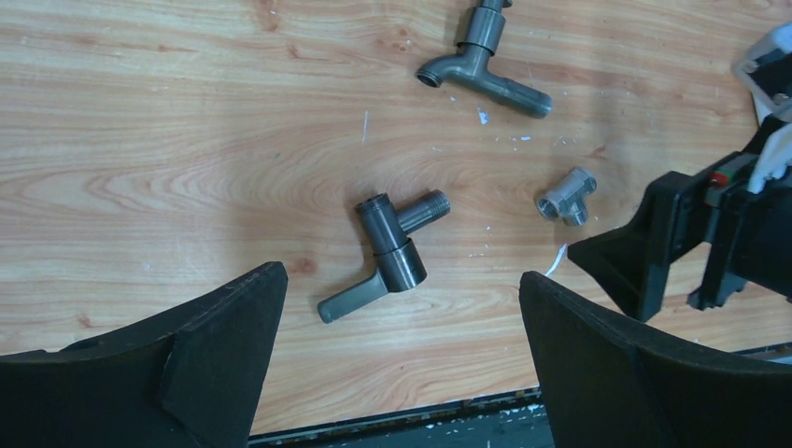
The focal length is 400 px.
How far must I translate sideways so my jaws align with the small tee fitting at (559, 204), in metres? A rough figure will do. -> Right 0.12 metres
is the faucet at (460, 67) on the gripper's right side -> Yes
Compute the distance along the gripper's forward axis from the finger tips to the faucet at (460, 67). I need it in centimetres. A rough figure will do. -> 18 centimetres
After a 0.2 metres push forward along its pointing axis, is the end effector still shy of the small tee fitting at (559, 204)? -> No
